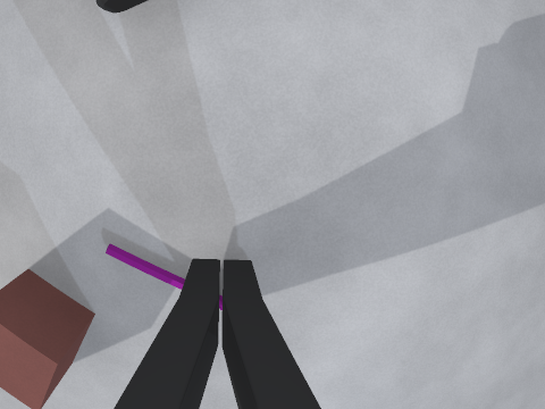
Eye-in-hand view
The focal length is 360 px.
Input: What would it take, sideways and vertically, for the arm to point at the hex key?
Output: 0.023 metres left and 0.002 metres up in the gripper's own frame.
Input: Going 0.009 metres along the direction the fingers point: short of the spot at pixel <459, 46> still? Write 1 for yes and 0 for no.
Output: 1
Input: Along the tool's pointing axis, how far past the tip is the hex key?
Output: 0.005 metres forward.
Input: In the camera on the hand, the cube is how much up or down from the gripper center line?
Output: Estimate: 0.007 metres down.
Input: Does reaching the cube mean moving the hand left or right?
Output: Should be left.
